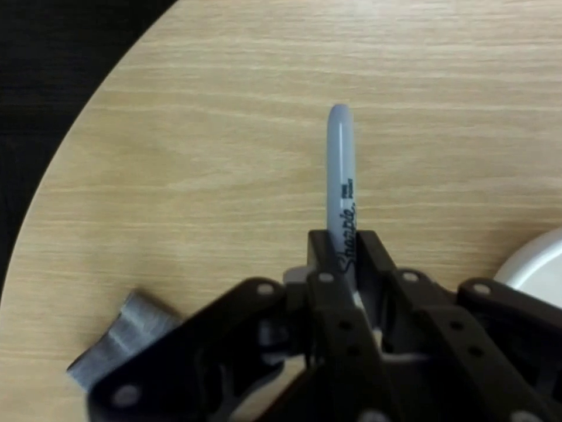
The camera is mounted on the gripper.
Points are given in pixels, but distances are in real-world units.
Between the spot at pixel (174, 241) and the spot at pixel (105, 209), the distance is 5.4cm.
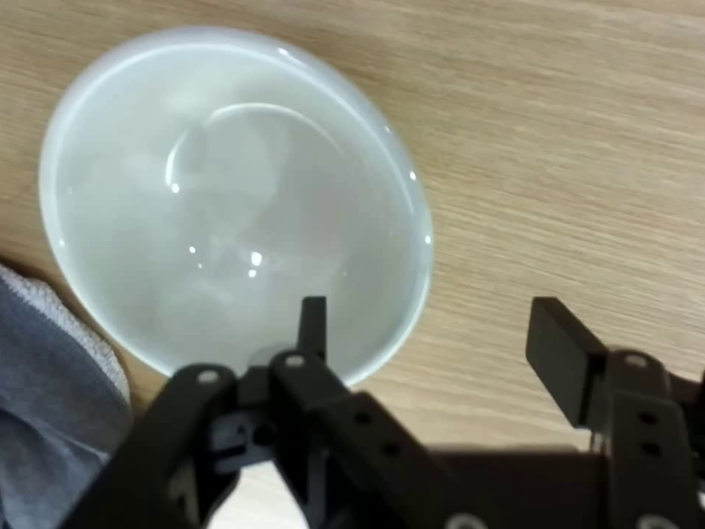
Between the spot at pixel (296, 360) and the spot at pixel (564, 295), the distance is 14.6cm.
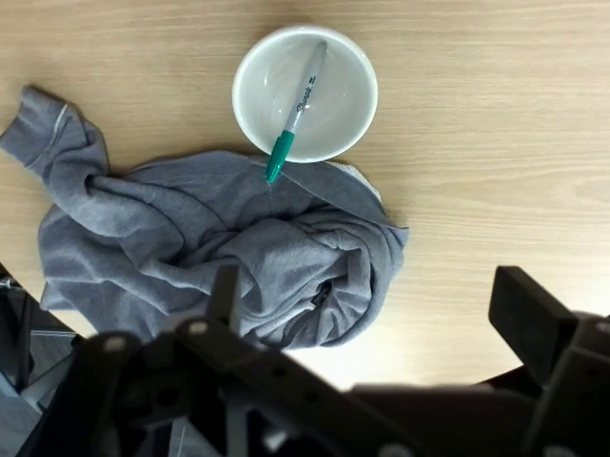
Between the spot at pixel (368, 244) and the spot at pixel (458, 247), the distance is 16.8cm.
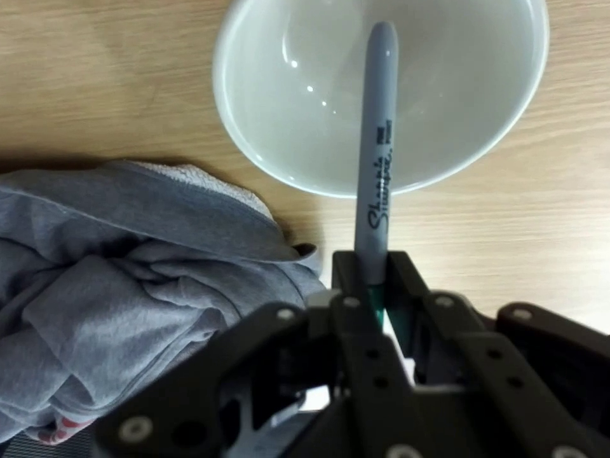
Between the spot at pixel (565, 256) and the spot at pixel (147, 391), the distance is 39.8cm.
